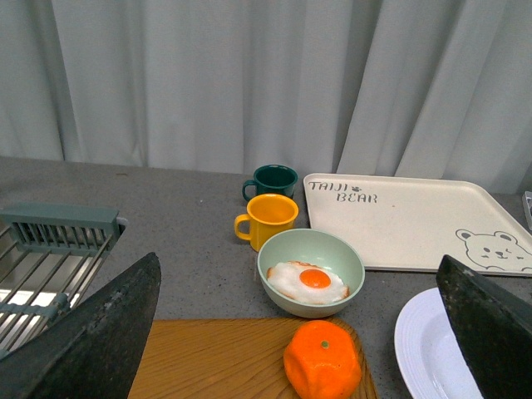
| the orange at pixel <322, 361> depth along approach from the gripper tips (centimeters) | 10.9 |
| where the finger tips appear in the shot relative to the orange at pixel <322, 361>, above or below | above |
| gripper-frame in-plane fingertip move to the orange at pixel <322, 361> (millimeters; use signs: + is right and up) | 42, -206 |
